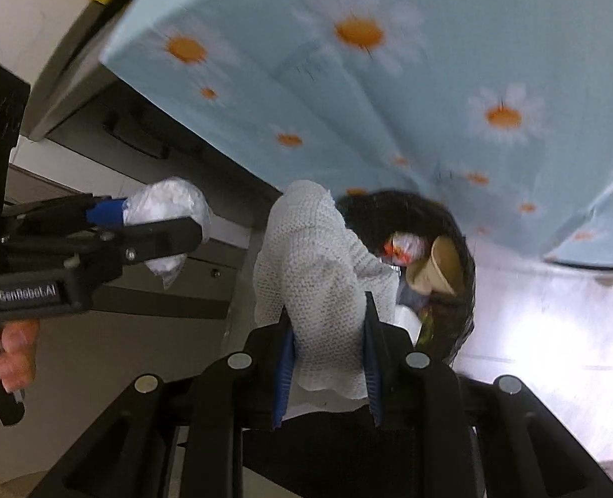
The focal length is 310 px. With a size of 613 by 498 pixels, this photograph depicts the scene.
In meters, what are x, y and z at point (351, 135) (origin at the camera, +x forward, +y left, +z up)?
(0.235, -0.036, 0.092)

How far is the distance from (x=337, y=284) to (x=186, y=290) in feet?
2.98

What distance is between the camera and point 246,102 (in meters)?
0.21

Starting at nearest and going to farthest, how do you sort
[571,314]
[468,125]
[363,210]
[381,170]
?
[468,125] → [381,170] → [363,210] → [571,314]

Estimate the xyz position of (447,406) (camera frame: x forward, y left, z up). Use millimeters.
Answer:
(59, -32, -37)

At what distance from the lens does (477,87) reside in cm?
12.6

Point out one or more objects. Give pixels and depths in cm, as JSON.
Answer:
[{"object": "paper cup", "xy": [440, 267], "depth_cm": 36.3}, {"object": "light blue daisy tablecloth", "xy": [430, 47], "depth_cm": 11.0}, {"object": "white knitted cloth", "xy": [315, 257], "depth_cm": 10.7}]

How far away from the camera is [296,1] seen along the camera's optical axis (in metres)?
0.10

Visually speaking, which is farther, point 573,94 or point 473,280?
point 473,280

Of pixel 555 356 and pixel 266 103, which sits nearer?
pixel 266 103

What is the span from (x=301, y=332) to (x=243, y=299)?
1037mm

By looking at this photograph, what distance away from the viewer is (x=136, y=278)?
2.452ft

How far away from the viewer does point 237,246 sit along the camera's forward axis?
1.08m

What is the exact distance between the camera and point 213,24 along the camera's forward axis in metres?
0.12

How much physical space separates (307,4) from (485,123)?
0.411 feet

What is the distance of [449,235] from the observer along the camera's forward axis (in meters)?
0.35

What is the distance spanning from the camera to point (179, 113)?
0.752 ft

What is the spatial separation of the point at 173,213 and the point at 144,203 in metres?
0.02
